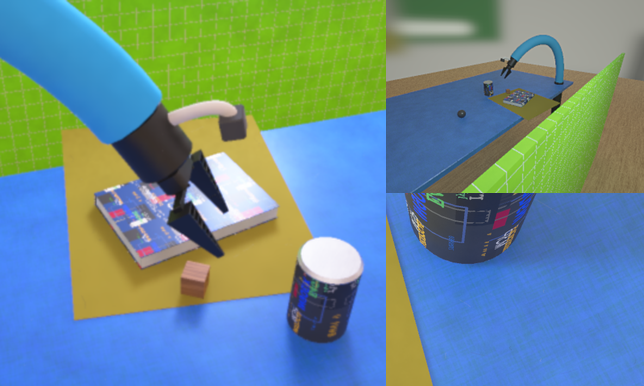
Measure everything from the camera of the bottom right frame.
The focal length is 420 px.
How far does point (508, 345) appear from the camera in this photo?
0.257m

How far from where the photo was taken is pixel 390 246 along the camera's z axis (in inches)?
10.22

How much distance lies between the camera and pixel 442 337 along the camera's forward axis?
0.252 meters

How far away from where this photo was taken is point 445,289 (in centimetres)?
25.9

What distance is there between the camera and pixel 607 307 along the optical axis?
27.3cm

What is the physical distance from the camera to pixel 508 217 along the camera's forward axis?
208 mm

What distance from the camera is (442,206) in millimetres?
188

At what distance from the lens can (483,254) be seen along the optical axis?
0.248 m

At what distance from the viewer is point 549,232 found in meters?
0.280
